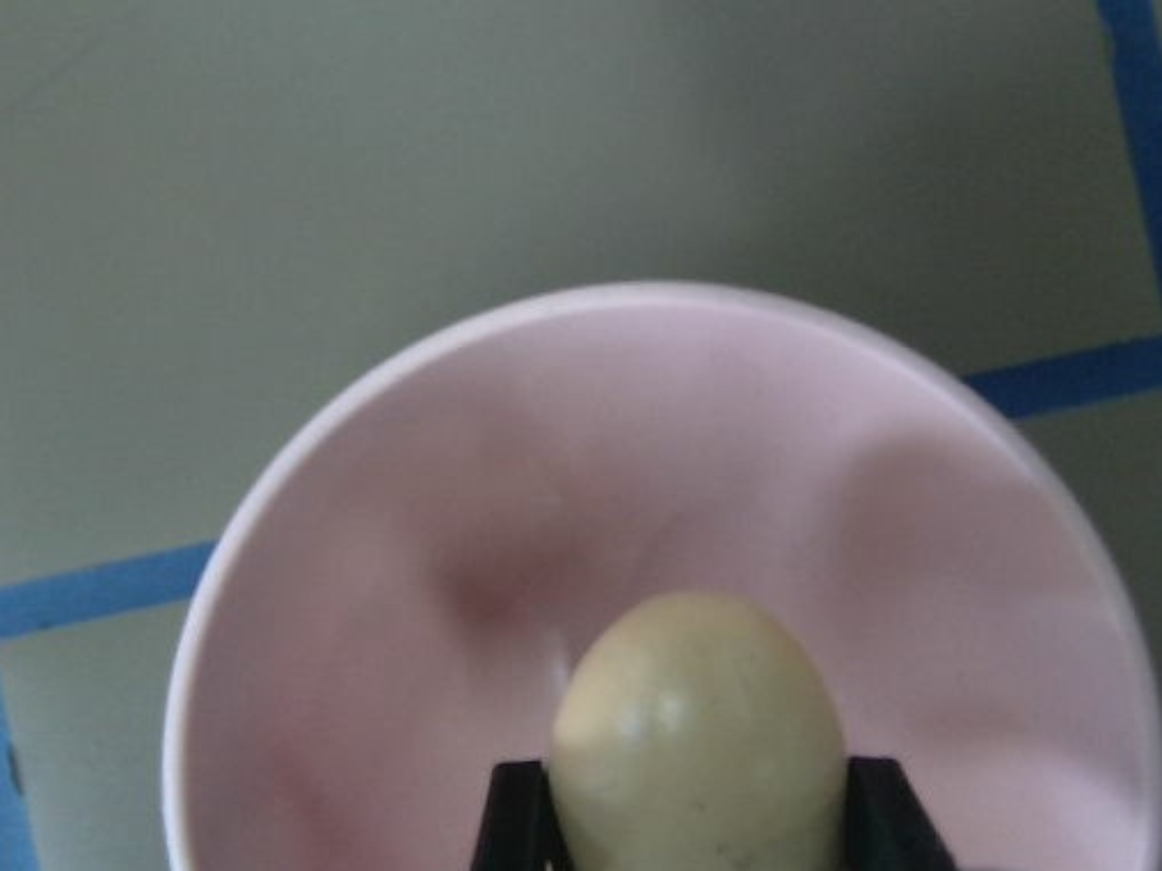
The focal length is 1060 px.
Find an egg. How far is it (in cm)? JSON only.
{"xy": [698, 769], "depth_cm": 13.5}
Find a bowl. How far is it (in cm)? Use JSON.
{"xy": [582, 451], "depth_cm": 17.6}
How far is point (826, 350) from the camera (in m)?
0.145
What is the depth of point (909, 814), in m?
0.136
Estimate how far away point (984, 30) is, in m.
0.192
